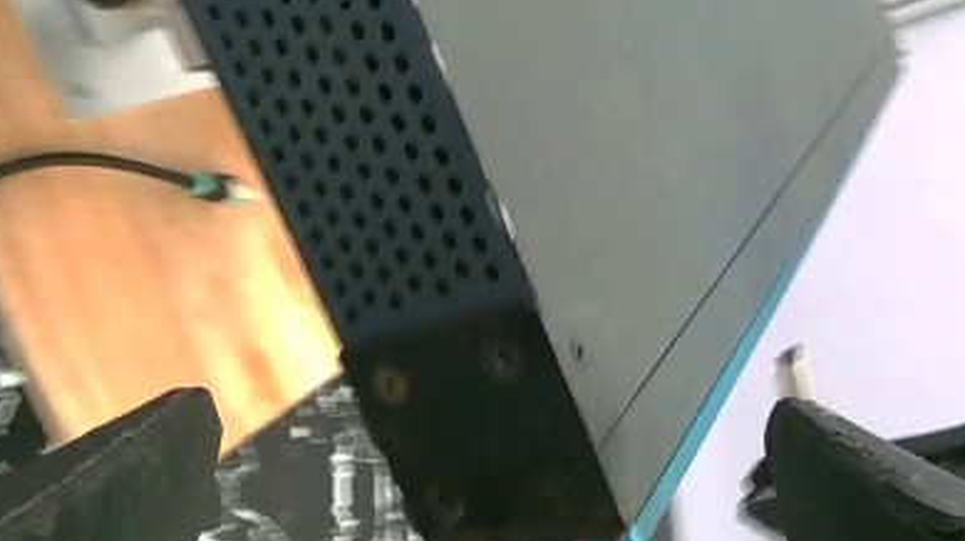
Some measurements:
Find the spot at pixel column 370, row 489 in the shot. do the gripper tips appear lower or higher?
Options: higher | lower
higher
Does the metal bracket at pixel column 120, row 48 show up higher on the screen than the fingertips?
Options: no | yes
yes
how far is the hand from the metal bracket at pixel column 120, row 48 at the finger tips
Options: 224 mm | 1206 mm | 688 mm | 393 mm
393 mm
